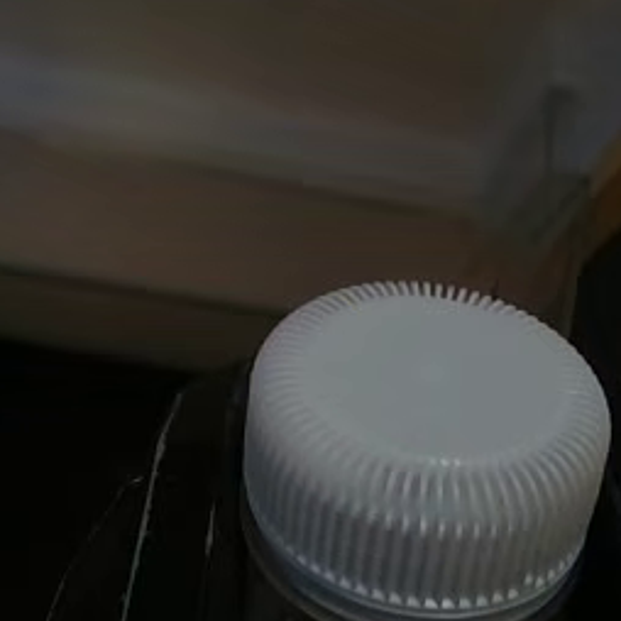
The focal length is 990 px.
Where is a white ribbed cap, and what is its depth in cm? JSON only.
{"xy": [426, 443], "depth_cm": 6.9}
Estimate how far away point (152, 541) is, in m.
0.071
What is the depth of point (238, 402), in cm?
8.3
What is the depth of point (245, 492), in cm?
7.7
